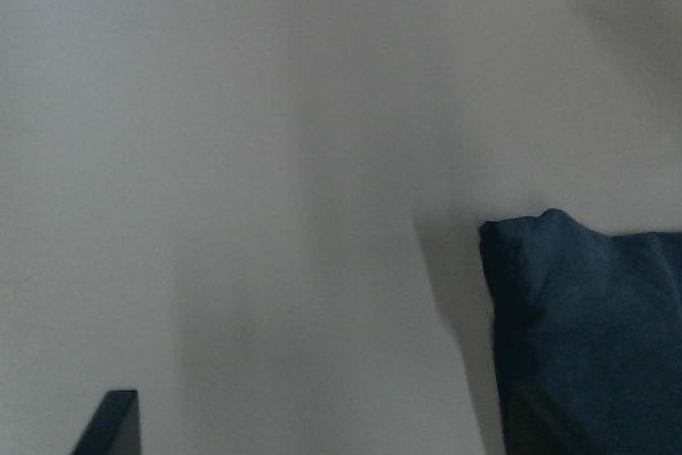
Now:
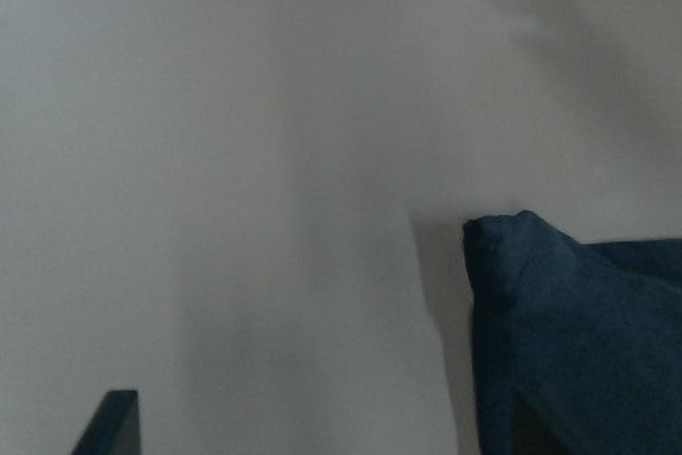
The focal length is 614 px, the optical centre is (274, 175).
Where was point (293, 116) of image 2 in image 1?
[344, 87]
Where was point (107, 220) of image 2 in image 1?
[157, 193]
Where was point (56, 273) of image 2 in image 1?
[107, 247]
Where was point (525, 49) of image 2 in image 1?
[583, 16]
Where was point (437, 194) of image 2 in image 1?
[495, 167]
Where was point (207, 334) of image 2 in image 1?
[262, 309]
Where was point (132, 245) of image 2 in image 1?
[183, 219]
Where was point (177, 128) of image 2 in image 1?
[225, 99]
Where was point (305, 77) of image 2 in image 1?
[355, 46]
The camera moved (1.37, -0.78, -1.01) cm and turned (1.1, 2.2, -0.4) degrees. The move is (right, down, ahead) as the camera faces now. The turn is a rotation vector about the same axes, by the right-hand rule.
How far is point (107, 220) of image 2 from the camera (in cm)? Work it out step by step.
Same point in image 1: (157, 193)
Lens distortion: small
Corrected for the turn = (157, 193) rotated by (-1.1, -2.2, 0.4) degrees = (132, 204)
Disparity in x = 132 − 107 = 25 px
Pixels from centre = 132 − 274 = -142 px
Depth = (focal length × move right − pixels from centre × move ahead) / disparity = (614 × 1.37 − (-142) × (-1.01)) / 25 = (841.18 − 143.42) / 25 = 697.76 / 25 = 27.9 cm
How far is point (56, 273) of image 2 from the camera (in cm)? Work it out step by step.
Same point in image 1: (107, 247)
Lens distortion: small
Corrected for the turn = (107, 247) rotated by (-1.1, -2.2, 0.4) degrees = (80, 259)
Disparity in x = 80 − 56 = 24 px
Pixels from centre = 80 − 274 = -194 px
Depth = (focal length × move right − pixels from centre × move ahead) / disparity = (614 × 1.37 − (-194) × (-1.01)) / 24 = (841.18 − 195.94) / 24 = 645.24 / 24 = 26.9 cm
